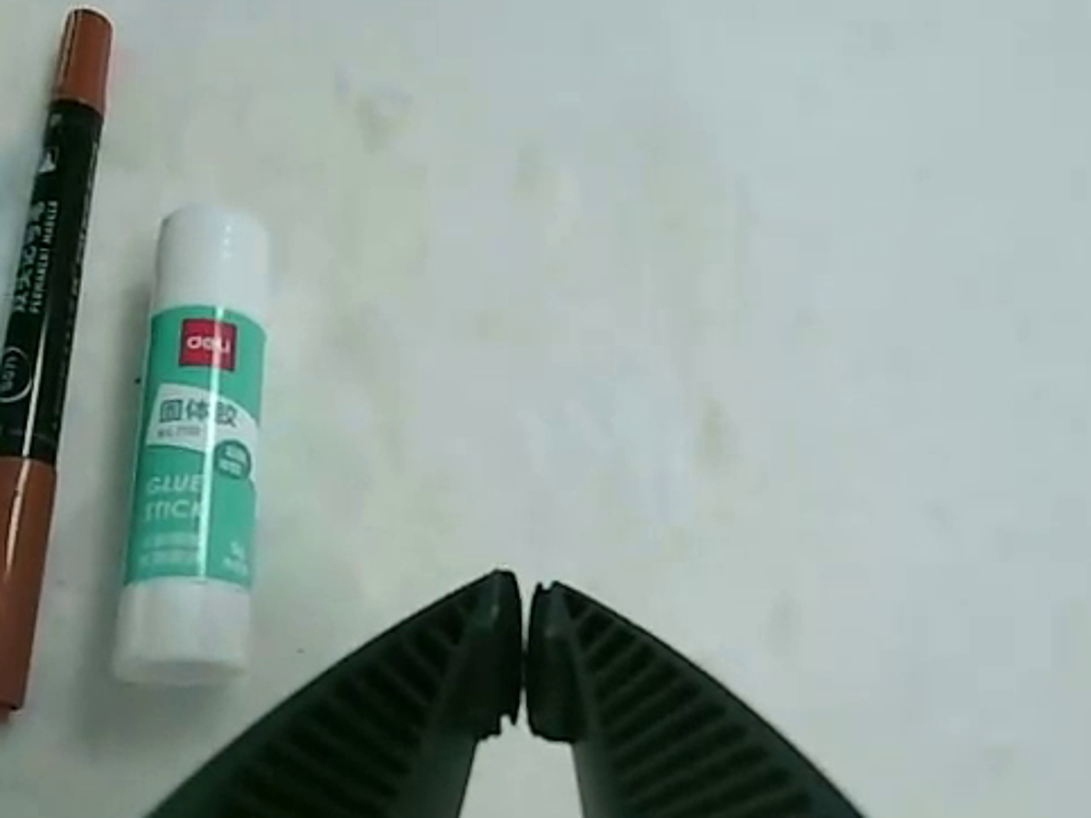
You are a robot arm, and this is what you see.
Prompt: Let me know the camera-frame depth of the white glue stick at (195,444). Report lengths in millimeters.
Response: The camera is 168 mm from the white glue stick at (195,444).

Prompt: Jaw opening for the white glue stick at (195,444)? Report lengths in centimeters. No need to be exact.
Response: Probably around 2 cm.

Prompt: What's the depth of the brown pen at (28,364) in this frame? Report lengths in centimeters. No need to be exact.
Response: Maybe 18 cm.

